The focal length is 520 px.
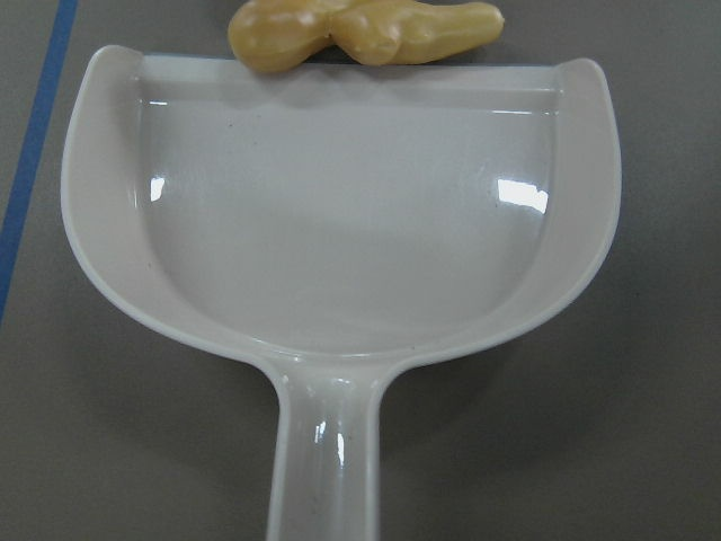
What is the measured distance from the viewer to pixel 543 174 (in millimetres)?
251

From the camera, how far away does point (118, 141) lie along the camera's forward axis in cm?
24.3

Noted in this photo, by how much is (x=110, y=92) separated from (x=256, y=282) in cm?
11.4

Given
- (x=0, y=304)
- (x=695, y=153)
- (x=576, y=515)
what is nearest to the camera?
(x=576, y=515)

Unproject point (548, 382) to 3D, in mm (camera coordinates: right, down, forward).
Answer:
(80, 47, 225)

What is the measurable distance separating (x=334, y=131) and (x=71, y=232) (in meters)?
0.13

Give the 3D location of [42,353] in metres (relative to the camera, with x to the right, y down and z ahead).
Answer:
(-0.139, 0.035, 0.227)

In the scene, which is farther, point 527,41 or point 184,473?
point 527,41

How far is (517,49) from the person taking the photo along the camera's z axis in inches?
10.79

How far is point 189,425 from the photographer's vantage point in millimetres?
219

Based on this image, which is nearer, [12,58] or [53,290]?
[53,290]

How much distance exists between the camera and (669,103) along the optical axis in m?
0.27

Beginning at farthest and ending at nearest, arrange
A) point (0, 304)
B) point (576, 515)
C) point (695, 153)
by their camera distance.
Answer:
point (695, 153)
point (0, 304)
point (576, 515)

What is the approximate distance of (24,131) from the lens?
10.17 inches

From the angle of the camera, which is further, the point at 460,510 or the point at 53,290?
the point at 53,290

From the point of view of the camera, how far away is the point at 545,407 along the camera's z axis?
22.2 cm

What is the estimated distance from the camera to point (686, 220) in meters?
0.25

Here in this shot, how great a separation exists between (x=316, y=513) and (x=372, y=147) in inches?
6.44

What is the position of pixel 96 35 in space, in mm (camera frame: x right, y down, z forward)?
(-139, -125, 275)

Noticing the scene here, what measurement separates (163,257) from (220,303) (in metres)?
0.03

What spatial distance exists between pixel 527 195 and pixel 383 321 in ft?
0.30

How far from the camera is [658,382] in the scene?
22.5 cm

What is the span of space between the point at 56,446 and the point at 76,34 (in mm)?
208
